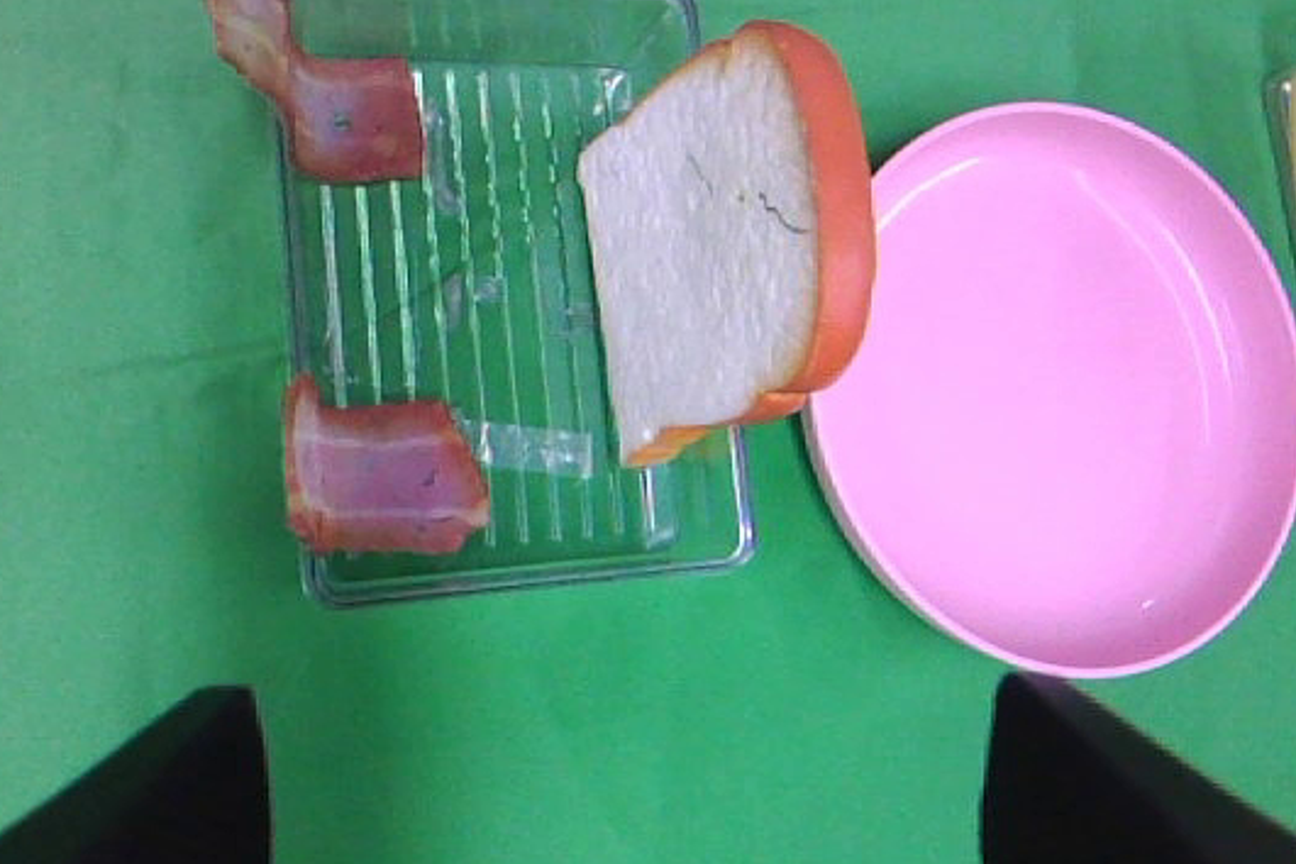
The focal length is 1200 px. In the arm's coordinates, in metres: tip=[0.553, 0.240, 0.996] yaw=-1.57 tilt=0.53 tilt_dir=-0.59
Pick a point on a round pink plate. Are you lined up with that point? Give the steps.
Round pink plate: at (1058, 440)
Where the gripper would land: (346, 608)
Error right in the image ≈ 0.264 m
Error up in the image ≈ 0.060 m
Image right, in the arm's axes = (cos(yaw), sin(yaw)) = (cos(-1.57), sin(-1.57)) = (0.001, -1.000)
Image up, in the arm's axes = (-sin(yaw), cos(yaw)) = (1.000, 0.001)
Move = error right × image right + error up × image up = 0.264 × (0.001, -1.000) + 0.060 × (1.000, 0.001) = (0.060, -0.264) m
New position = tip + move = (0.553, 0.240) + (0.060, -0.264) = (0.613, -0.024) m
Length of the move = √(0.060² + (-0.264)²) = 0.271 m
Lined up (within 0.02 m)? 0.271 ≥ 0.02, so no
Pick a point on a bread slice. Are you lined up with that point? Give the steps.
Bread slice: at (728, 196)
Where the gripper would land: (346, 608)
Error right in the image ≈ 0.089 m
Error up in the image ≈ 0.113 m
Image right, in the arm's axes = (cos(yaw), sin(yaw)) = (cos(-1.57), sin(-1.57)) = (0.001, -1.000)
Image up, in the arm's axes = (-sin(yaw), cos(yaw)) = (1.000, 0.001)
Move = error right × image right + error up × image up = 0.089 × (0.001, -1.000) + 0.113 × (1.000, 0.001) = (0.113, -0.089) m
New position = tip + move = (0.553, 0.240) + (0.113, -0.089) = (0.666, 0.151) m
Length of the move = √(0.113² + (-0.089)²) = 0.144 m
Lined up (within 0.02 m)? 0.144 ≥ 0.02, so no
